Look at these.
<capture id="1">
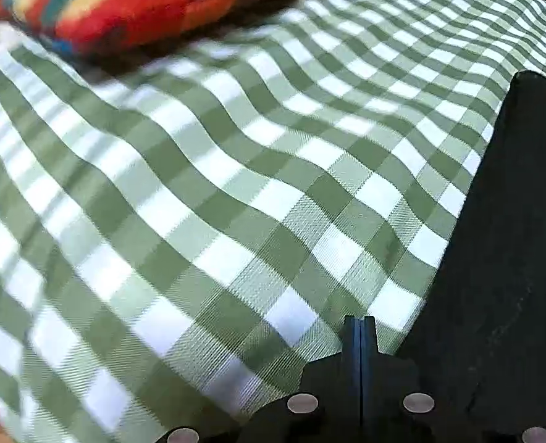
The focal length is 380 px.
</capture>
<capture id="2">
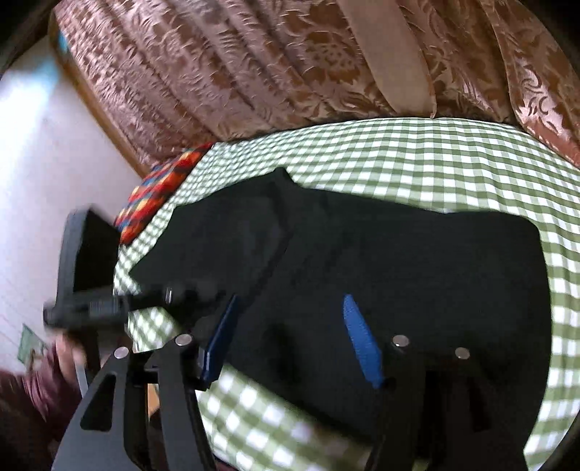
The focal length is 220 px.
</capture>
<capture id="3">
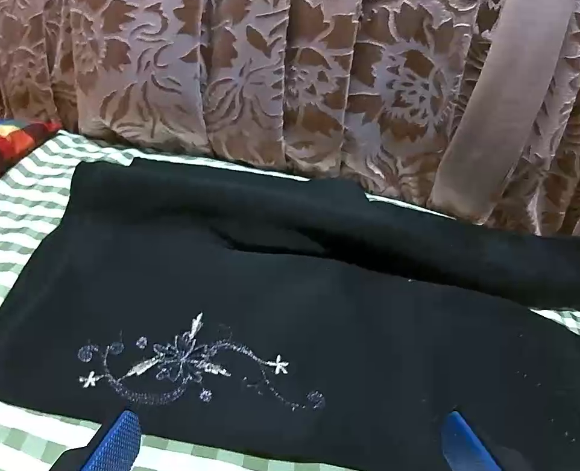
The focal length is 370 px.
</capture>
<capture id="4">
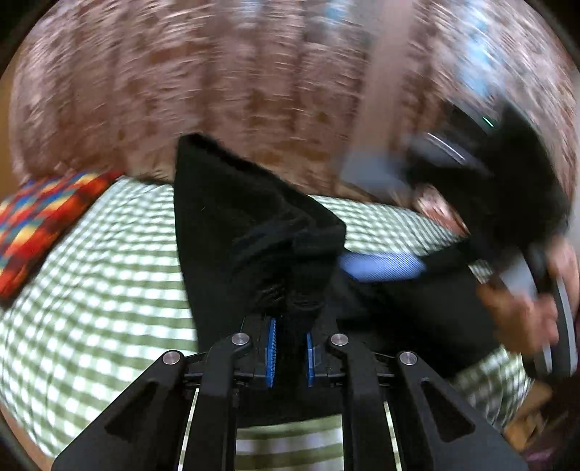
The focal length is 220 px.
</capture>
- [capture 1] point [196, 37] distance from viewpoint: 217 mm
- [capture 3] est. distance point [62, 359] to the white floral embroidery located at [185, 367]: 83 mm
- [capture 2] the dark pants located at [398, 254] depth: 170 mm
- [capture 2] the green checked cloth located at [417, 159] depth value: 246 mm
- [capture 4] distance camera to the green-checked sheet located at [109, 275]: 239 mm
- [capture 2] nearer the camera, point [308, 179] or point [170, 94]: point [308, 179]
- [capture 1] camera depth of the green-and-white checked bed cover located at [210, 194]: 148 mm
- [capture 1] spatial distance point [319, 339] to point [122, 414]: 72 mm
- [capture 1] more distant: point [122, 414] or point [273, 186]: point [273, 186]
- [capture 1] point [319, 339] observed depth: 124 mm
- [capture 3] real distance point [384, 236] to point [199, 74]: 304 mm
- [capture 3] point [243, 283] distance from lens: 283 mm
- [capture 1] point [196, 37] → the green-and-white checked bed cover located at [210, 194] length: 127 mm
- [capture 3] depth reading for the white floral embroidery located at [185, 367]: 208 mm
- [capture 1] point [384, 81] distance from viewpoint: 207 mm
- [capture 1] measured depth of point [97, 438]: 99 mm
